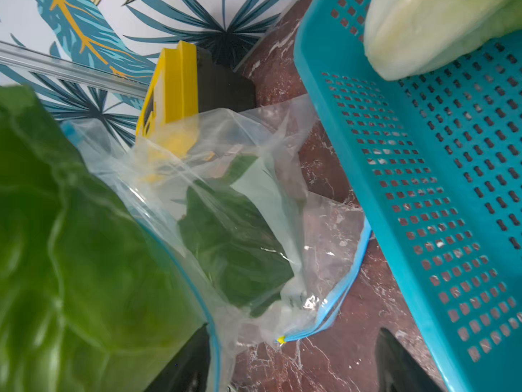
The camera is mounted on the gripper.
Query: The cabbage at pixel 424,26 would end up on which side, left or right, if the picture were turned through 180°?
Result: left
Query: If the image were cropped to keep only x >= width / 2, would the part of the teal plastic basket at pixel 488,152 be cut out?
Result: no
